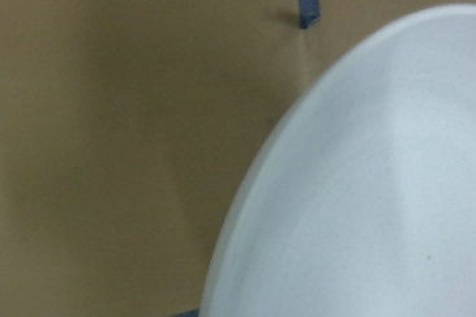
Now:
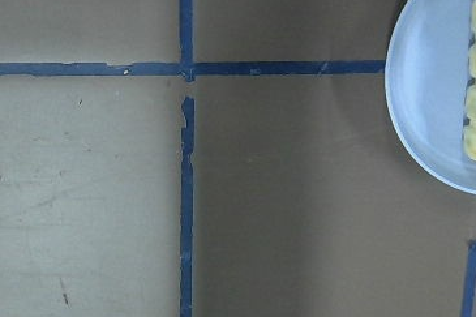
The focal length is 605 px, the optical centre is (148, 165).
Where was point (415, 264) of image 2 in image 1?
out of view
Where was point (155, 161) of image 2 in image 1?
out of view
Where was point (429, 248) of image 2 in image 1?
out of view
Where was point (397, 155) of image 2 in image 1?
out of view
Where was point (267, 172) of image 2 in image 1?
out of view
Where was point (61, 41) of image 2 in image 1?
out of view
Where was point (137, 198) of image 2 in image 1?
out of view
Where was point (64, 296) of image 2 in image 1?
out of view
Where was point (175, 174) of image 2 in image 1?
out of view
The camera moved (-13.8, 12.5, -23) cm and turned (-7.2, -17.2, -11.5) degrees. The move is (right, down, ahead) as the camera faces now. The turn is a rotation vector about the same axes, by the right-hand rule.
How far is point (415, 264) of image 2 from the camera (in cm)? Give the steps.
Match in image 1: out of view, so can't triangulate
Estimated depth ~ 50.6 cm
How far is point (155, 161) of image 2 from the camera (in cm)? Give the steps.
Match in image 1: out of view, so can't triangulate
Estimated depth ~ 48.7 cm
